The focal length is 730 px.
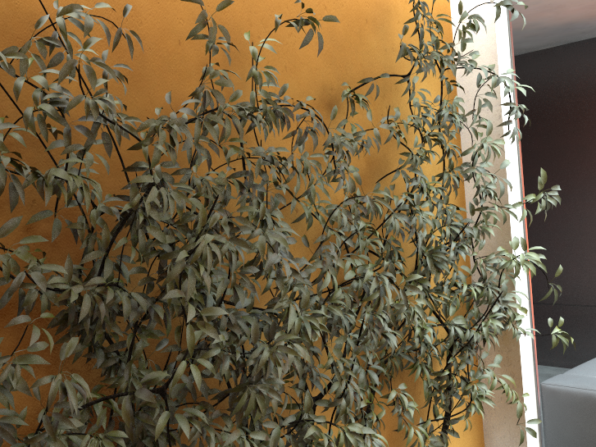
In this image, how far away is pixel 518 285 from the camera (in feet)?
11.7

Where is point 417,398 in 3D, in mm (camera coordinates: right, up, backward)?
(563, -820, -3409)

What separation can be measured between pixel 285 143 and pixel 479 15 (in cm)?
136

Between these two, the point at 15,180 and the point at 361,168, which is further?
the point at 361,168

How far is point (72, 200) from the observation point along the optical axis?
217 cm

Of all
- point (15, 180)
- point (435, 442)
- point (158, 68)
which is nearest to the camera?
point (15, 180)

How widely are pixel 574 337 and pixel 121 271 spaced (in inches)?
222

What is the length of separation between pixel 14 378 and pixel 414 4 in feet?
7.50

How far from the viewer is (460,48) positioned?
145 inches

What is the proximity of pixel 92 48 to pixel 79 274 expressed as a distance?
0.76 m

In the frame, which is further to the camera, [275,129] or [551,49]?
[551,49]

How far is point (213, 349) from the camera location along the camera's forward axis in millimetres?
2032

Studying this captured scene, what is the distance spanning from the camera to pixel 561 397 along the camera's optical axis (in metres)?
3.91

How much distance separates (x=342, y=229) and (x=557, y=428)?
6.47 ft

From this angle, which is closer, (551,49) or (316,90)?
(316,90)

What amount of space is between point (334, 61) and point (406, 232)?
87 cm

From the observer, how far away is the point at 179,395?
233 centimetres

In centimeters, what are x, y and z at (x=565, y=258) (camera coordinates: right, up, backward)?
(249, -33, -674)

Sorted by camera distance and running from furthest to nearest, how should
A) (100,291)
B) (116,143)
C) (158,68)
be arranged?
(158,68) → (116,143) → (100,291)

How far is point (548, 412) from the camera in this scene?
13.0 feet

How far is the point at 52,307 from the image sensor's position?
224 cm

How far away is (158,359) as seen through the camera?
97.8 inches

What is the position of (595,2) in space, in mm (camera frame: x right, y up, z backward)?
(2101, 1562, -5101)
